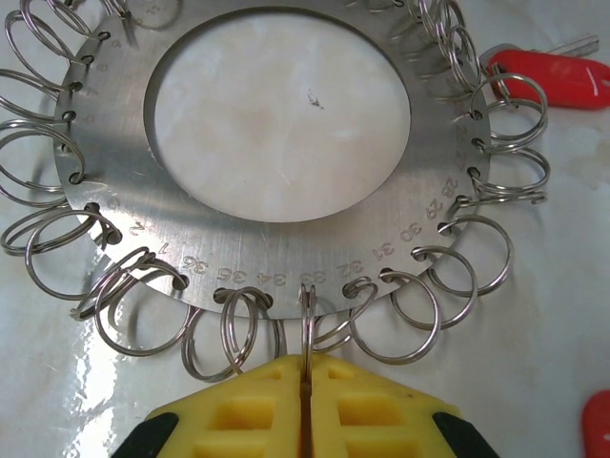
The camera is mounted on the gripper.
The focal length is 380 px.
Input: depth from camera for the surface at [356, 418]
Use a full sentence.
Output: The surface at [356, 418] has a depth from the camera of 73 millimeters.
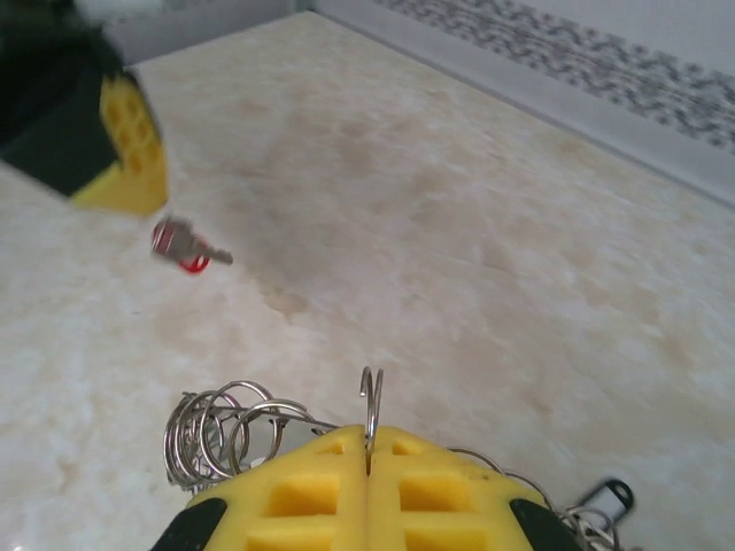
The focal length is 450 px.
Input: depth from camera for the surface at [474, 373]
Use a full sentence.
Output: The surface at [474, 373] has a depth from the camera of 349 millimeters.
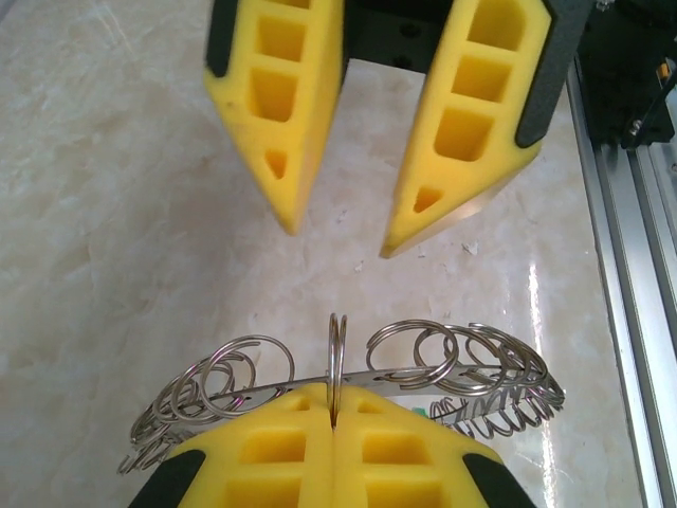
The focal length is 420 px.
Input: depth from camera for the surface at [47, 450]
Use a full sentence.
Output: The surface at [47, 450] has a depth from the camera of 305 millimeters.
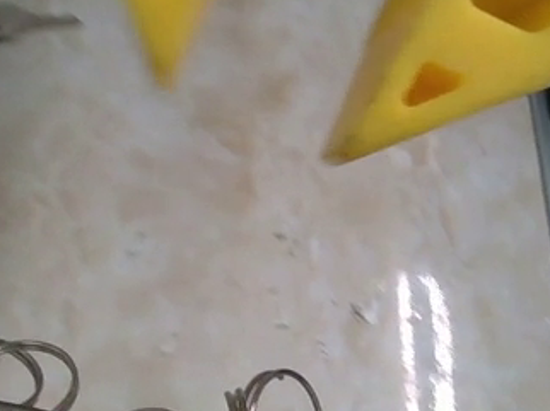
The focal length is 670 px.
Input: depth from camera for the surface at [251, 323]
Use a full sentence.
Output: The surface at [251, 323] has a depth from the camera of 312 millimeters.
